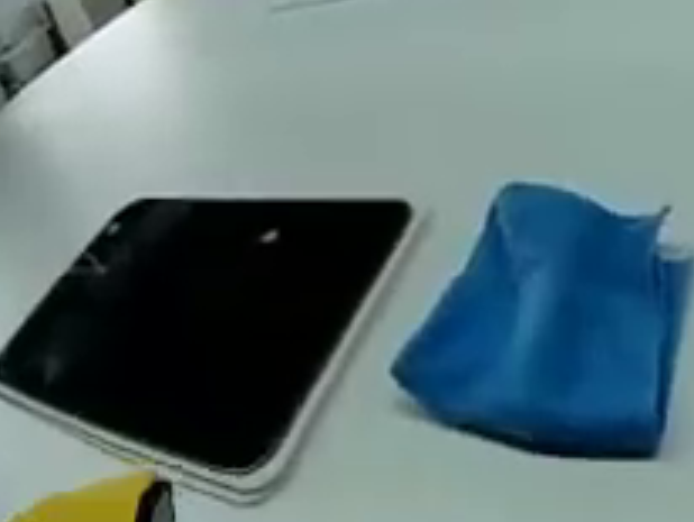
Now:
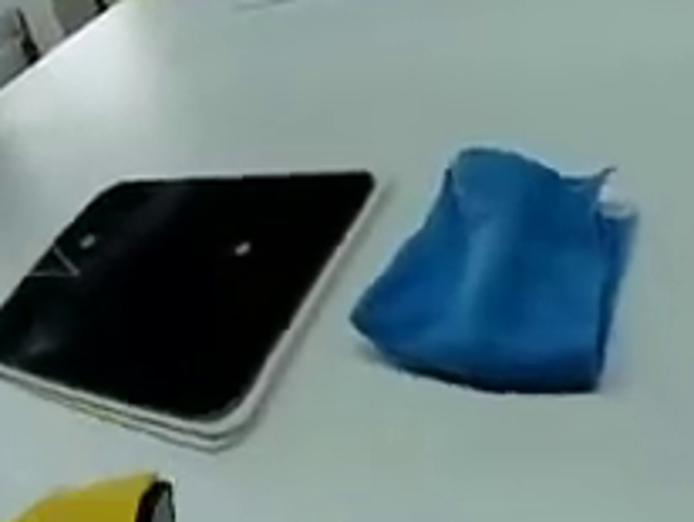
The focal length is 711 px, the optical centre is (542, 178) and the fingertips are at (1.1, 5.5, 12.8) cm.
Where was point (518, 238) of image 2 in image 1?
[571, 284]
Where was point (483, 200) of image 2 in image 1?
[533, 243]
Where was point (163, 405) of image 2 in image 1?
[193, 454]
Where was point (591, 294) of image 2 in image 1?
[649, 351]
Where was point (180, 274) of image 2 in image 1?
[210, 304]
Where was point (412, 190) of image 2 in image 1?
[453, 222]
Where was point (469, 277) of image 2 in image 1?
[521, 331]
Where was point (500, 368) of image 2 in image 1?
[552, 430]
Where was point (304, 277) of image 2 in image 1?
[340, 315]
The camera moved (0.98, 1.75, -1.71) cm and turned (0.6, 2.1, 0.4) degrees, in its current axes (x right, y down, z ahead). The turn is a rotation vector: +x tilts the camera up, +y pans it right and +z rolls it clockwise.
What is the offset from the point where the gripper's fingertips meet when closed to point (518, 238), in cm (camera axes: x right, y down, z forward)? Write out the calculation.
In image 1: (571, 284)
Lens distortion: small
With the camera's turn undone = (571, 284) rotated by (-0.6, -2.1, -0.4) degrees = (546, 291)
Disparity in y = 291 − 238 = 53 px
Pixels from centre = 291 − 178 = 113 px
Depth = (focal length × move down − pixels from centre × move ahead) ÷ disparity = (711 × 1.75 − 113 × (-1.71)) ÷ 53 = (1244.25 − (-193.23)) ÷ 53 = 1437.48 ÷ 53 = 27.1 cm
Right of the camera = (x − centre x) × depth ÷ focal length = (518 − 542) × 27.1 ÷ 711 = -0.9 cm
Down from the camera = (y − centre y) × depth ÷ focal length = (238 − 178) × 27.1 ÷ 711 = 2.3 cm
Offset = (right, down, depth) − fingertips = (-0.9, 2.3, 27.1) − (1.1, 5.5, 12.8) = (-2.0, -3.2, 14.3) cm
If I closed now, would that point be between the fingertips? no
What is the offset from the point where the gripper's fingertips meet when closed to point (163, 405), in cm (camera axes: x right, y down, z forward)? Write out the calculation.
In image 1: (193, 454)
Lens distortion: too large to triangulate
Depth ≈ 24.4 cm
Right of the camera ≈ -15.1 cm
Down from the camera ≈ 9.1 cm
Offset = (right, down, depth) − fingertips = (-15.1, 9.1, 24.4) − (1.1, 5.5, 12.8) = (-16.2, 3.6, 11.6) cm
If I closed now, would that point be between the fingertips? no
